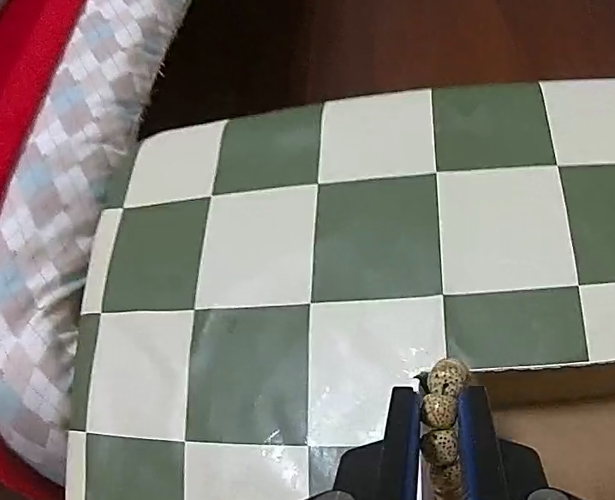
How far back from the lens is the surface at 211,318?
31.5 centimetres
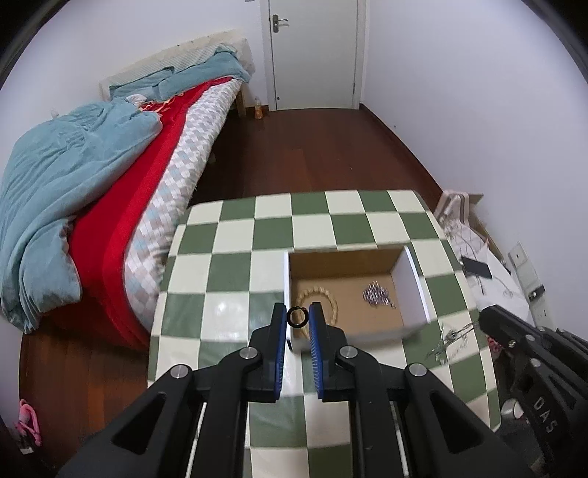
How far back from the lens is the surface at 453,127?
82.4 centimetres
